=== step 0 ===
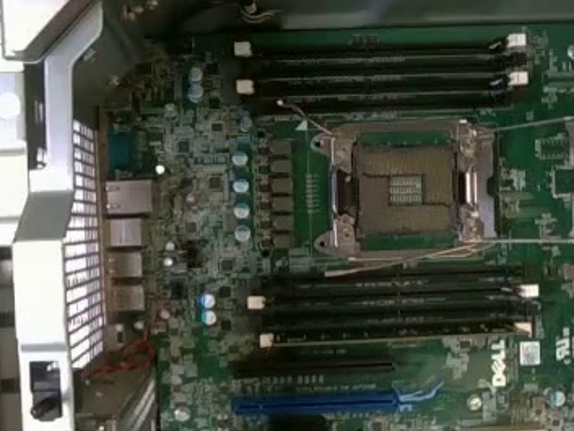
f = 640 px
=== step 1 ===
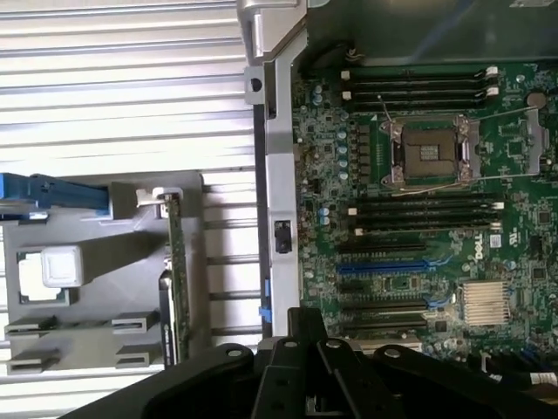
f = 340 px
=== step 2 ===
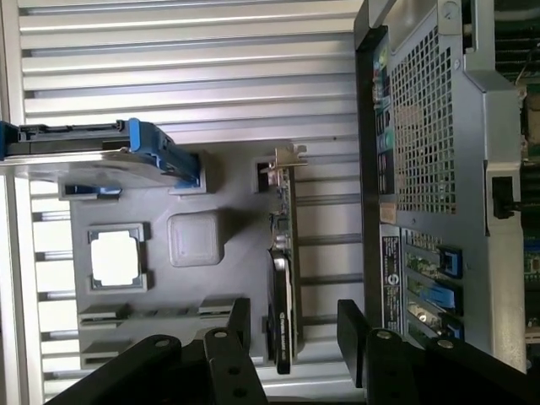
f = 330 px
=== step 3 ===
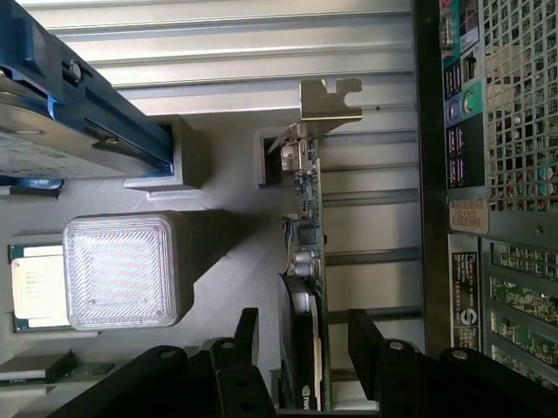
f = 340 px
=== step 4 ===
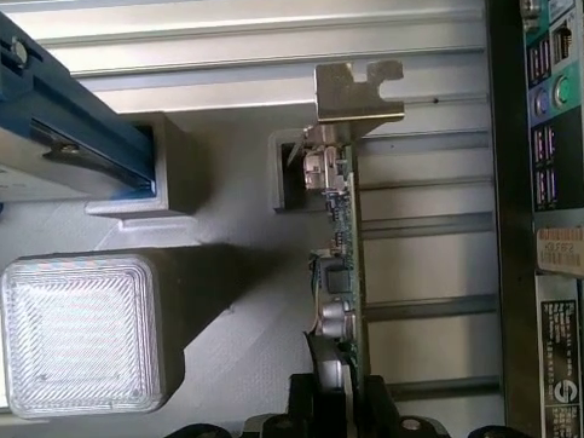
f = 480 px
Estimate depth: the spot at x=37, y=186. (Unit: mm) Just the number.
180
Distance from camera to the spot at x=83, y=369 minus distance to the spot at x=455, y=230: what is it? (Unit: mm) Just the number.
-148
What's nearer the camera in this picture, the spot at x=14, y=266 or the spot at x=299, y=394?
spot at x=14, y=266
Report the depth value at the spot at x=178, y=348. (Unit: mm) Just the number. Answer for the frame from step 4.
90
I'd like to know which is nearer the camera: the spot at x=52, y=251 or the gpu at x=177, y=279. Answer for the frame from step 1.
spot at x=52, y=251
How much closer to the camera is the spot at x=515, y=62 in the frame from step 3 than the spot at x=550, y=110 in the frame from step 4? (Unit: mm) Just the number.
46
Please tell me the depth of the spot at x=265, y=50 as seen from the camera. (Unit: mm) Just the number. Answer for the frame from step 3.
228
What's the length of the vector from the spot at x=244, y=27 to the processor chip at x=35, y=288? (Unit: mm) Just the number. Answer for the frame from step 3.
212
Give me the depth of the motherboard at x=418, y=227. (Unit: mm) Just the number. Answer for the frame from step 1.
352
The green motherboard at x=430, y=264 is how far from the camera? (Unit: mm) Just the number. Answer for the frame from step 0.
360
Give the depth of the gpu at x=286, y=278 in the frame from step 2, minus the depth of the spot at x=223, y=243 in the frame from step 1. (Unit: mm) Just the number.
-134
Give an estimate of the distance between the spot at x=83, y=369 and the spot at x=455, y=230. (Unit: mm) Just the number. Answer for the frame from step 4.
188
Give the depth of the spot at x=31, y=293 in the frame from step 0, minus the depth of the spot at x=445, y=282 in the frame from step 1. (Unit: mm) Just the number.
-156
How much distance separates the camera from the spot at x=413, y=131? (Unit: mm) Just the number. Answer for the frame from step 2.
231
